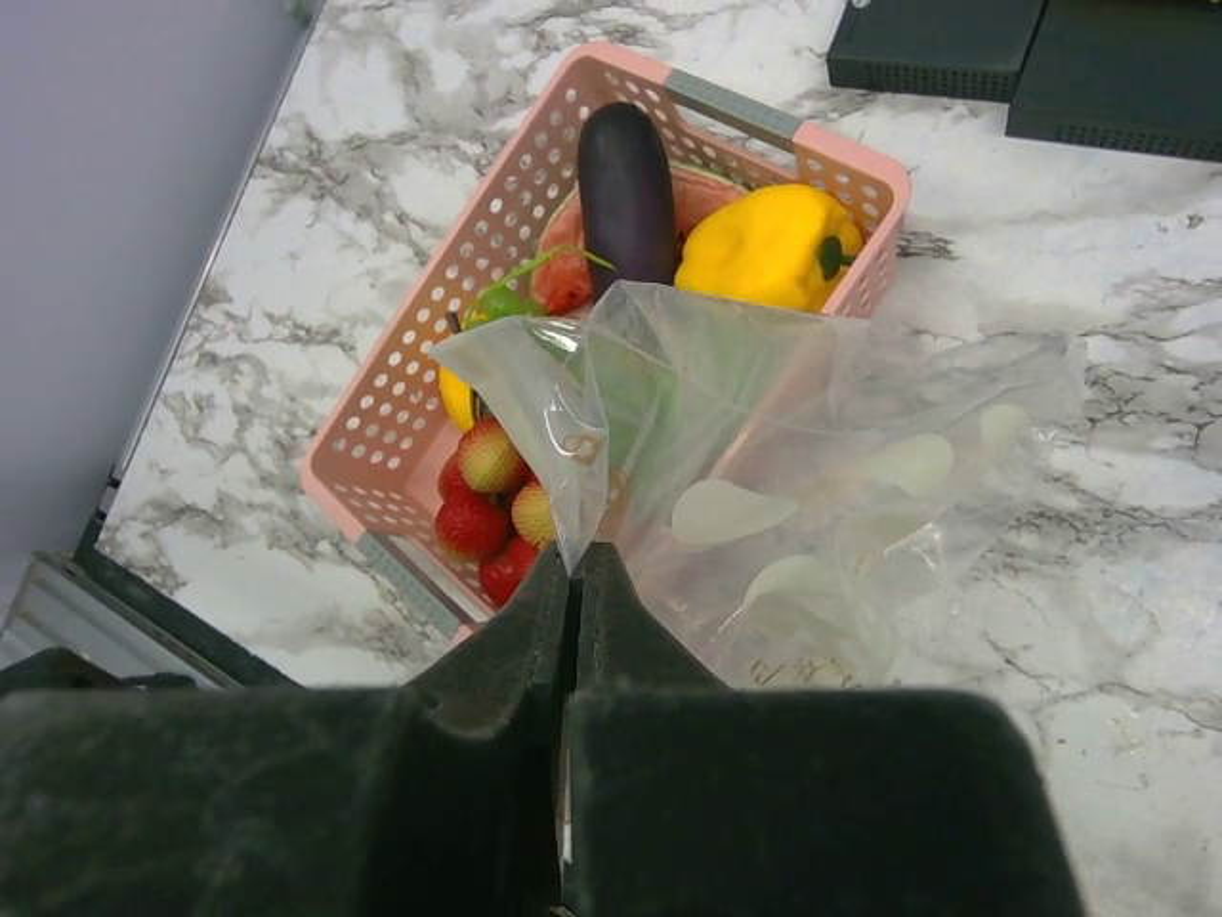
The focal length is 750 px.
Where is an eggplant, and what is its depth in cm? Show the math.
Position in the image: (625, 190)
Edges: (580, 205), (673, 194)
Apparent span = √((673 - 580)² + (205 - 194)²) = 94 px
Actual span ≈ 4.9 cm
Depth = focal length × actual span / apparent span = 750 × 4.9 / 94 = 39.1 cm
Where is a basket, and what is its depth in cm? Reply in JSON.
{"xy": [379, 449], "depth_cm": 45.7}
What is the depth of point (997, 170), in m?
0.39
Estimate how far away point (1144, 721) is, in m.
0.32
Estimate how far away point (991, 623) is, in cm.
35.0
